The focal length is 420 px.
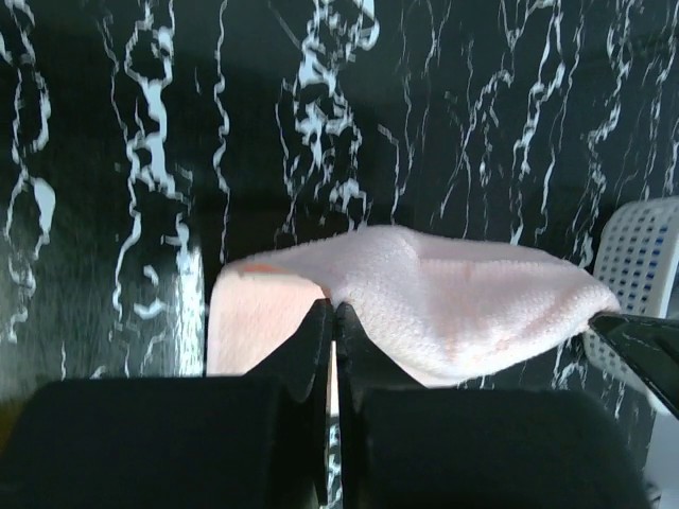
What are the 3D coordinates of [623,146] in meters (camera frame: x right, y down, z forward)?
(0.319, -0.126, 0.462)

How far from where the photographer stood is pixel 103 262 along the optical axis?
22.9cm

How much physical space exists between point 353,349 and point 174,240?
7.23 inches

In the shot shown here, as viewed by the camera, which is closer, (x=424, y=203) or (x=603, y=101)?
(x=424, y=203)

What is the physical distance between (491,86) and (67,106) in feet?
1.018

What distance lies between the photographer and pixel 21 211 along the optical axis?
8.14 inches

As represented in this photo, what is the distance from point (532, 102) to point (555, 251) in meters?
0.155

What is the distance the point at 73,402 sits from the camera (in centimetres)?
3.3

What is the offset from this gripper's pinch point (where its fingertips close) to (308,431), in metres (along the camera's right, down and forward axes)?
(-0.002, 0.001, -0.101)

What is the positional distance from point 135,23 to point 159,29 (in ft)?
0.039

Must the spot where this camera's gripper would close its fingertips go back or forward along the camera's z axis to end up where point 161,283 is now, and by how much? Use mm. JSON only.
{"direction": "forward", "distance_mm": 96}

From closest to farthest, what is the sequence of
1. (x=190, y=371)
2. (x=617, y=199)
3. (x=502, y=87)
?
(x=190, y=371), (x=502, y=87), (x=617, y=199)

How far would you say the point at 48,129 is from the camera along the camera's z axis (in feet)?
0.678

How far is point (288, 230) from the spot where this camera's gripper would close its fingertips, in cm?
14.0

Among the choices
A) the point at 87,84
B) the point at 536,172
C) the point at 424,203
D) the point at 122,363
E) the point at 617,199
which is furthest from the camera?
the point at 617,199

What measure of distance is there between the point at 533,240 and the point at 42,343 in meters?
0.405

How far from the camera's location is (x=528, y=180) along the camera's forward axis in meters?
0.392

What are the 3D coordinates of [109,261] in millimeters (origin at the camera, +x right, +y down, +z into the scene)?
(-130, 2, 230)

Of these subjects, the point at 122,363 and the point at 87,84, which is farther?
the point at 122,363

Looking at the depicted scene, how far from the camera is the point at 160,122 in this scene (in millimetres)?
231

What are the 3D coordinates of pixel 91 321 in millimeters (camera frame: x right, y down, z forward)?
(-140, 36, 230)

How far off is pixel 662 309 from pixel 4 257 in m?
0.509

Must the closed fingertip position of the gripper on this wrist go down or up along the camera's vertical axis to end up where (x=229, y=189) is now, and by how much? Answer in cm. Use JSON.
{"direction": "up", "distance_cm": 6.2}

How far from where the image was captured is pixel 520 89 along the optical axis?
366mm

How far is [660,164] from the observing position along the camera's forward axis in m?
0.509

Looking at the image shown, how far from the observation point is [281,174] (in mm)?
271

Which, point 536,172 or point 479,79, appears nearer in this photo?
point 479,79
